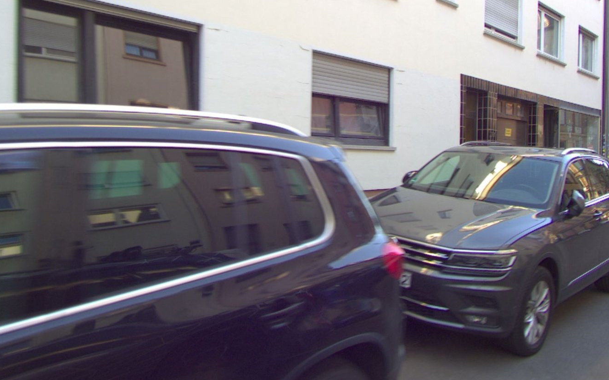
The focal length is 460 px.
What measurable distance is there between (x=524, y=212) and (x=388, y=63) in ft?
16.3

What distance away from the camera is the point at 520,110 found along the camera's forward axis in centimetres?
1263

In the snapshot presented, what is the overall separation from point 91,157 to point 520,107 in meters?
13.1

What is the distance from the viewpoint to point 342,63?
7.51m

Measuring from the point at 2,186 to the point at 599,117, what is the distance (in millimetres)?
19343

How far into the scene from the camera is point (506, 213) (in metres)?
3.83

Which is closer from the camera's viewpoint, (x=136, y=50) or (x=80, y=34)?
(x=80, y=34)

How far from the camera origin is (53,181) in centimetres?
125

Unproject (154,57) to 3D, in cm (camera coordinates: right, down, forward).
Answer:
(-305, -260, 897)

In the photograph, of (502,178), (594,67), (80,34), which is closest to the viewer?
(80,34)

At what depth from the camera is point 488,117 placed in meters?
11.0

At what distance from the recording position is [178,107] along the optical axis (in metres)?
1.70

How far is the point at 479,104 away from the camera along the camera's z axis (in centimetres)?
1106

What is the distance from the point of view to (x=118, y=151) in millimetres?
1422

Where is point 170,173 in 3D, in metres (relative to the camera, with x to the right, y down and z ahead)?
(-0.47, -0.06, 1.56)

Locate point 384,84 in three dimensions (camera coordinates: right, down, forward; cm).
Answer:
(146, -187, 833)

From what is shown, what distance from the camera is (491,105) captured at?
10932 millimetres

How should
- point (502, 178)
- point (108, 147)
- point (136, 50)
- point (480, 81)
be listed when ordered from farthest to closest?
point (480, 81) > point (136, 50) > point (502, 178) > point (108, 147)

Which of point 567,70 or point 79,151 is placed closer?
point 79,151

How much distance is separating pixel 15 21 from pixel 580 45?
631 inches

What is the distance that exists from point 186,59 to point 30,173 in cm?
482

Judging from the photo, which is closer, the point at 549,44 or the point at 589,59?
the point at 549,44

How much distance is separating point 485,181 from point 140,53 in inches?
265
